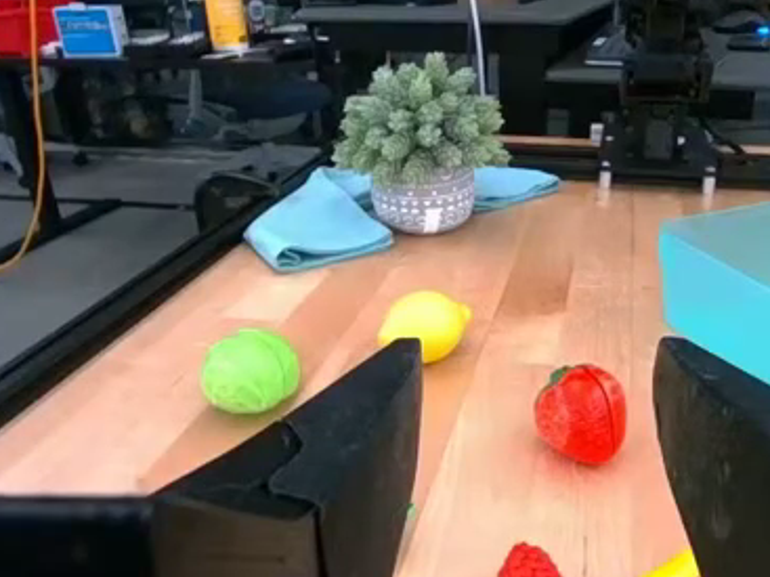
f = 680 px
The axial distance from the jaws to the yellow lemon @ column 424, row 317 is 0.27 m.
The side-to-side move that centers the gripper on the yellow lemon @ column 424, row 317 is 0.04 m left.
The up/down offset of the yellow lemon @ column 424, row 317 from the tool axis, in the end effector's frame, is 0.12 m down.
